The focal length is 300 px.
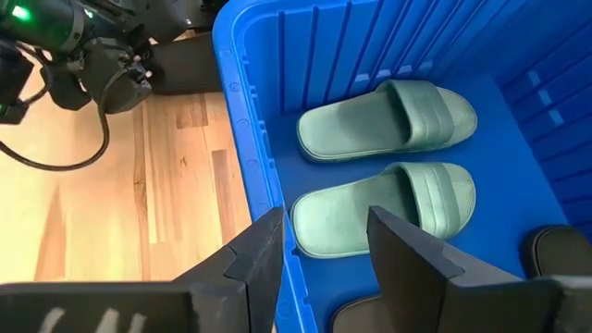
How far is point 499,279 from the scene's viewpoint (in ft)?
0.190

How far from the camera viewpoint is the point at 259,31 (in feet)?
0.878

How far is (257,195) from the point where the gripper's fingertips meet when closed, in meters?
0.102

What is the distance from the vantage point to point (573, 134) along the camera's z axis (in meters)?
0.381

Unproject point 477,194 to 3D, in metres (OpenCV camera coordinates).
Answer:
(0.247, 0.038, 0.418)

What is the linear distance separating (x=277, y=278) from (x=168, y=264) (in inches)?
12.93

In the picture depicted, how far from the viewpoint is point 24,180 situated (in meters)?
0.373

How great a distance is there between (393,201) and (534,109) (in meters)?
0.259

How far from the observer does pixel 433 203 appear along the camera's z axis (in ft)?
1.133

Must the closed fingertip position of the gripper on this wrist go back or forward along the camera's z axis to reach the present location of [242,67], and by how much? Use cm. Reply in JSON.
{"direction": "forward", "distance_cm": 12.8}

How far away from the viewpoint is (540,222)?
0.412 metres

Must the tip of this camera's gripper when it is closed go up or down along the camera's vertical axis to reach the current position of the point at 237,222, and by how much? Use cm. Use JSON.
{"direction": "down", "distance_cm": 5.3}

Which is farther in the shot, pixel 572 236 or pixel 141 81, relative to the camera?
pixel 572 236

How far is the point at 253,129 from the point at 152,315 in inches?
7.39

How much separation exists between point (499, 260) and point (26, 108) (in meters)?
0.547

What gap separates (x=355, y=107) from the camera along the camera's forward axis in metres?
0.415

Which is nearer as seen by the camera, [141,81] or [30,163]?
[141,81]

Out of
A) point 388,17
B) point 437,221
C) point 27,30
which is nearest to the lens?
point 27,30

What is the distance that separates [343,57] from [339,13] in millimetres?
71

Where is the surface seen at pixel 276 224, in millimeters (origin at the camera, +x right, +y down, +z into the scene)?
(-7, 16, 87)

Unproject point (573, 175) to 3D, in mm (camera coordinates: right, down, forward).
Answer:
(361, 10, 395)

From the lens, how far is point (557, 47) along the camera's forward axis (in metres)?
0.378

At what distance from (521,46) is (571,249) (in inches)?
10.80

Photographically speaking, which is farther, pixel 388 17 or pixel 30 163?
pixel 30 163

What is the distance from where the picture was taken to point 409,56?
383mm

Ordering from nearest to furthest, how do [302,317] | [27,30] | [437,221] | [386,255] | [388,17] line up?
[386,255] < [302,317] < [27,30] < [388,17] < [437,221]

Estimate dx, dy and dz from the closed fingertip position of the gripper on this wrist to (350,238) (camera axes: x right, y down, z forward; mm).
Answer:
(45, 62, 233)
